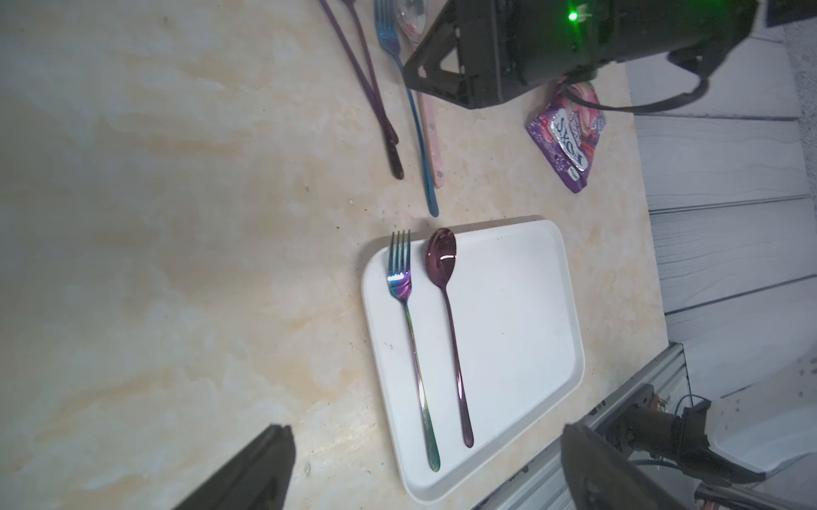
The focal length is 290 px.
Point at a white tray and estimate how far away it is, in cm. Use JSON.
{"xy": [509, 285], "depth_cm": 34.2}
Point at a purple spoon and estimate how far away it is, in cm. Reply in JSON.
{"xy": [441, 256], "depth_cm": 26.9}
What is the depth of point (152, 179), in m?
0.170
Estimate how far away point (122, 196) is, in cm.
16.2
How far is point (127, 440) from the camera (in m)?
0.155
